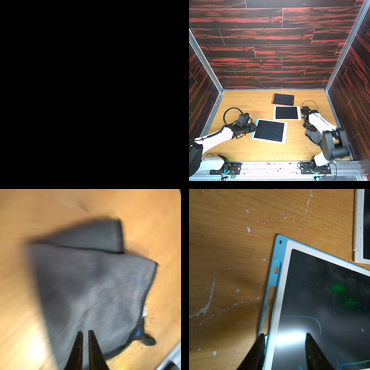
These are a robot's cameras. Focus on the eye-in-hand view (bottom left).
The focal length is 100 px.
[request] can u tell if the grey cloth at (93, 282) is left or right of gripper
[reply] right
[request] With 120 mm more along my pointing direction, would I still be short of the grey cloth at (93, 282)? Answer yes or no.
[reply] no
